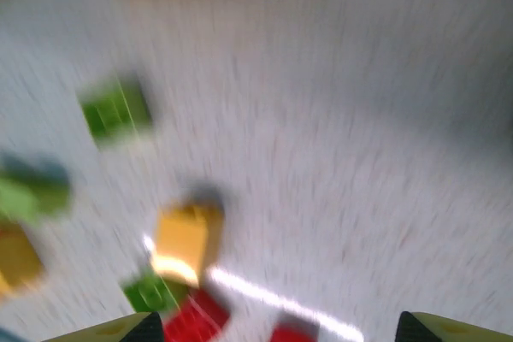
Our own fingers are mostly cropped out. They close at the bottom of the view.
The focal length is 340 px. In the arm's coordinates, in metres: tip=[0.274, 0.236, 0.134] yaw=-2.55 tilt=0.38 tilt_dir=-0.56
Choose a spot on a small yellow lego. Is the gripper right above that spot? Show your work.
Small yellow lego: at (21, 268)
Where the gripper would land: (310, 237)
Offset right in the picture ≈ -0.208 m
Offset up in the picture ≈ -0.024 m
Picture right, in the arm's axes = (cos(yaw), sin(yaw)) = (cos(-2.55), sin(-2.55)) = (-0.830, -0.558)
Picture up, in the arm's axes = (-sin(yaw), cos(yaw)) = (0.558, -0.830)
Move = offset right × picture right + offset up × picture up = -0.208 × (-0.830, -0.558) + (-0.024) × (0.558, -0.830) = (0.159, 0.136) m
Goal = tip + move = (0.274, 0.236) + (0.159, 0.136) = (0.433, 0.372) m
Distance to move = √(0.159² + 0.136²) = 0.209 m
Lined up (within 0.02 m)? 0.209 ≥ 0.02, so no
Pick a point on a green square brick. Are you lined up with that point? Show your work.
Green square brick: at (152, 293)
Where the gripper would land: (310, 237)
Offset right in the picture ≈ -0.102 m
Offset up in the picture ≈ -0.036 m
Picture right, in the arm's axes = (cos(yaw), sin(yaw)) = (cos(-2.55), sin(-2.55)) = (-0.830, -0.558)
Picture up, in the arm's axes = (-sin(yaw), cos(yaw)) = (0.558, -0.830)
Move = offset right × picture right + offset up × picture up = -0.102 × (-0.830, -0.558) + (-0.036) × (0.558, -0.830) = (0.065, 0.087) m
Goal = tip + move = (0.274, 0.236) + (0.065, 0.087) = (0.339, 0.323) m
Distance to move = √(0.065² + 0.087²) = 0.109 m
Lined up (within 0.02 m)? 0.109 ≥ 0.02, so no
